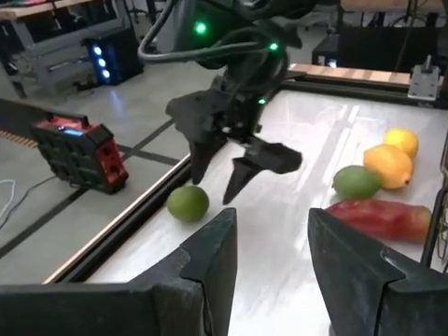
the yellow fruit at (387, 160) actual length (cm): 6
true width of the yellow fruit at (387, 160) (cm): 4
the yellow fruit at (387, 160) camera range (cm): 40
breadth of the round green fruit at (189, 197) (cm): 5
